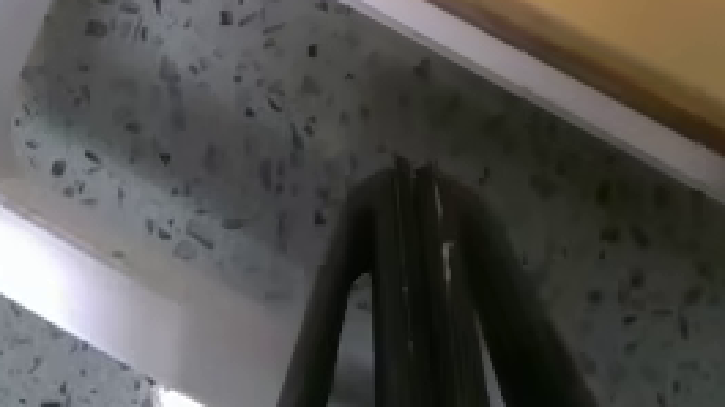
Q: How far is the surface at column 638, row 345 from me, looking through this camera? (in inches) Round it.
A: The depth is 6 in.
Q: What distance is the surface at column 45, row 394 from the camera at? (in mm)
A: It's roughly 157 mm from the lens.
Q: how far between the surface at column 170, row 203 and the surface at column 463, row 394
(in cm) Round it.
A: I'd say 8 cm.
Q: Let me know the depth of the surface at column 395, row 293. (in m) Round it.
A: Around 0.10 m.
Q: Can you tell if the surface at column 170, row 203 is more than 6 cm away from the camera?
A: Yes
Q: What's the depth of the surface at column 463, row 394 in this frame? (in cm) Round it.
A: The depth is 9 cm.
